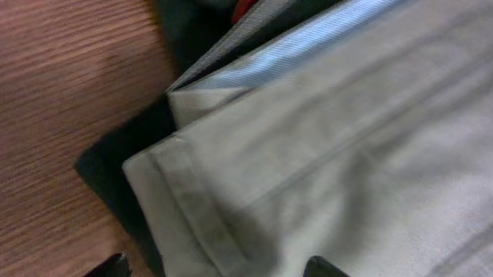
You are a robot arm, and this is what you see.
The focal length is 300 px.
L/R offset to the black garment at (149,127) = left by 3.3 centimetres
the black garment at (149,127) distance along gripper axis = 6.7 centimetres
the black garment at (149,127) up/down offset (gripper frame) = up by 2.7 centimetres
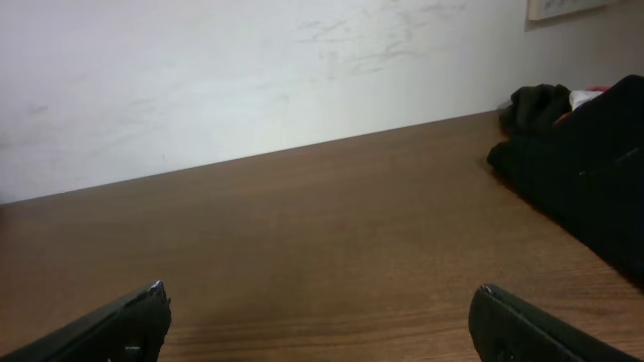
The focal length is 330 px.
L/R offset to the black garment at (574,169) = right by 27.9 centimetres
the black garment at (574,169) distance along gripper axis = 25.9 centimetres
